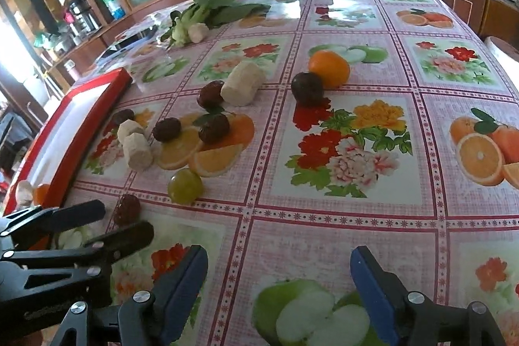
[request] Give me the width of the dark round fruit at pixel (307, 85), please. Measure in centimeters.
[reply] Close to 2.4 centimeters.
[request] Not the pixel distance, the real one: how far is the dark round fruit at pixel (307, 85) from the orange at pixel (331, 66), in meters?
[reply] approx 0.028 meters
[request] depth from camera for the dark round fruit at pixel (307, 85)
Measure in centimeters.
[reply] That's 17.0 centimeters.
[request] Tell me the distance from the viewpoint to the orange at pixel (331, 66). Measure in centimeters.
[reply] I'd say 17.0 centimeters.
